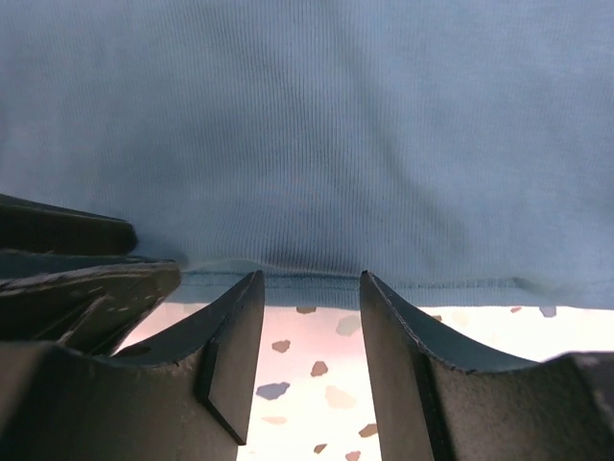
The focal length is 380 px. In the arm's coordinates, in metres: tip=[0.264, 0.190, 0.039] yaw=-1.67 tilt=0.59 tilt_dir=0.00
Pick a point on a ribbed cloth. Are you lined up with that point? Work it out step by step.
Ribbed cloth: pixel (423, 143)
Going straight down, the gripper lands at: (316, 256)
Gap right in the image ≈ 0.045 m
Gap up in the image ≈ 0.052 m
Image right, in the arm's axes = (cos(yaw), sin(yaw)) = (cos(-1.67), sin(-1.67)) = (-0.099, -0.995)
Image up, in the arm's axes = (-sin(yaw), cos(yaw)) = (0.995, -0.099)
Move = gap right × image right + gap up × image up = 0.045 × (-0.099, -0.995) + 0.052 × (0.995, -0.099) = (0.047, -0.050) m
Goal = tip + move = (0.264, 0.190) + (0.047, -0.050) = (0.311, 0.140) m
Length of the move = √(0.047² + (-0.050)²) = 0.069 m
Lined up (within 0.02 m)? 0.069 ≥ 0.02, so no
